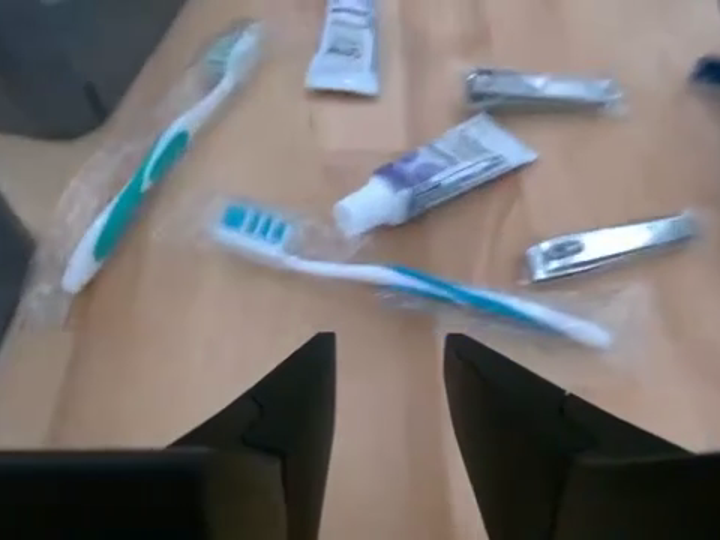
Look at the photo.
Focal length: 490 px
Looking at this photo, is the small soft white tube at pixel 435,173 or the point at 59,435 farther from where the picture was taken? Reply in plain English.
In terms of distance to the camera, between the small soft white tube at pixel 435,173 and the point at 59,435 the larger belongs to the small soft white tube at pixel 435,173.

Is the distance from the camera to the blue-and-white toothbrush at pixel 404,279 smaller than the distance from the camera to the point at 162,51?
yes

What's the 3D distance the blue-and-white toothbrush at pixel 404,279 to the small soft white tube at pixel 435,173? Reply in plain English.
Going straight from the blue-and-white toothbrush at pixel 404,279 to the small soft white tube at pixel 435,173 covers 5.0 centimetres.

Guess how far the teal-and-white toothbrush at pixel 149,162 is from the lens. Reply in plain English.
In this image, the depth of the teal-and-white toothbrush at pixel 149,162 is roughly 21.1 centimetres.

